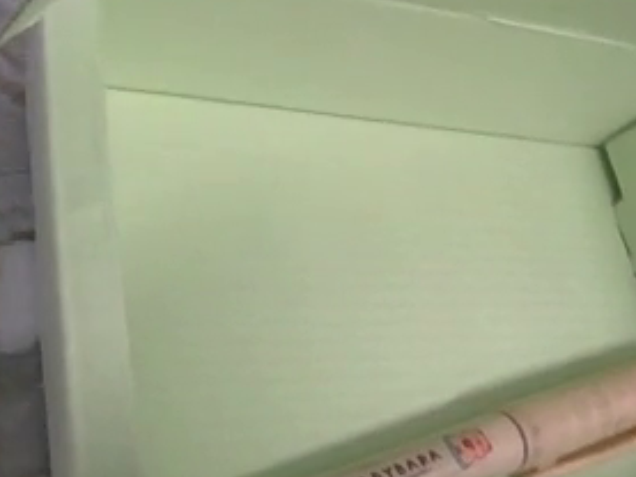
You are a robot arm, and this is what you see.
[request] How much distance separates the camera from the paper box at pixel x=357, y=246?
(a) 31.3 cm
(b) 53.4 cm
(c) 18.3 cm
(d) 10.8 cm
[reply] c
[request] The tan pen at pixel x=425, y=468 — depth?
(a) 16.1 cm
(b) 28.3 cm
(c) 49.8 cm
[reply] a
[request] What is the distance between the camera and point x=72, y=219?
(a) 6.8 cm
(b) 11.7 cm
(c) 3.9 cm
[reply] b
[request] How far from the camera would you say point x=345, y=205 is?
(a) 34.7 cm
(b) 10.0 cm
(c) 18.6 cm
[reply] c
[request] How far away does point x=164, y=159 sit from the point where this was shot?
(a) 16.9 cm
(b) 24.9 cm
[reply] a
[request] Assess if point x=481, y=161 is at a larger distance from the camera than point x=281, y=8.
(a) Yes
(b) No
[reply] a
